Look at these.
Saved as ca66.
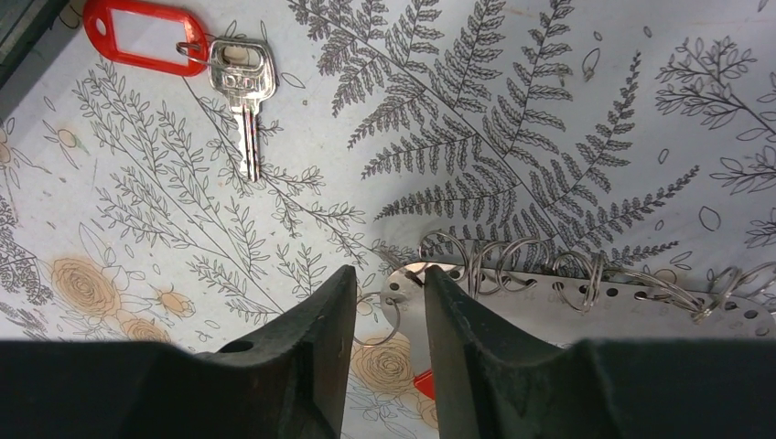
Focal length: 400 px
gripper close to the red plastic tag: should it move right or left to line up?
Left.
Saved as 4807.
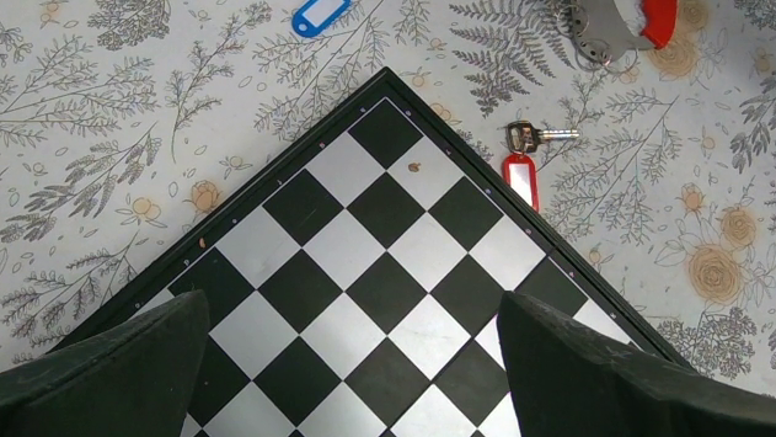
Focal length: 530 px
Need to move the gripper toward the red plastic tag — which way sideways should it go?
Right.
